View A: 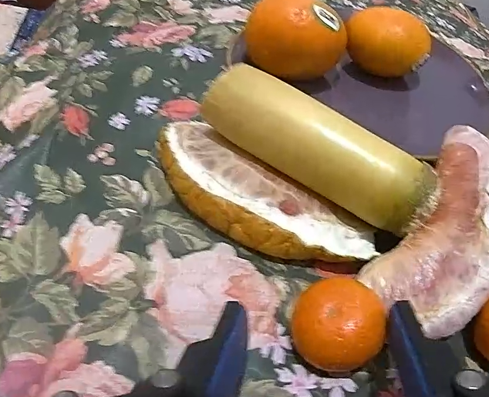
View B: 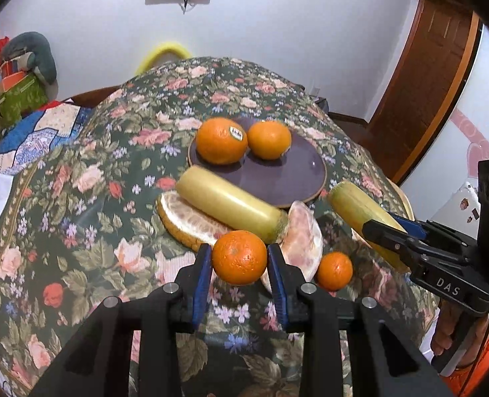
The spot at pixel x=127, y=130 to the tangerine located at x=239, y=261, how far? 0.283m
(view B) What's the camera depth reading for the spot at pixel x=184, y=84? 0.462m
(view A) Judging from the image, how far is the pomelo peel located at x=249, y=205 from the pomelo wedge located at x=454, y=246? 0.082m
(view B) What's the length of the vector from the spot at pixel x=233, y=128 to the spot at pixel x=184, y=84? 0.342m
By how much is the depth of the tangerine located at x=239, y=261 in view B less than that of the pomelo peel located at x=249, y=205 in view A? 0.042m
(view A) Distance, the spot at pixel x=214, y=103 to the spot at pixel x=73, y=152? 0.080m
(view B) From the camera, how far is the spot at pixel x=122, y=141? 0.259m
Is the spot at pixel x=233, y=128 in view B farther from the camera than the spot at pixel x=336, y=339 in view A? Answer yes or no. yes
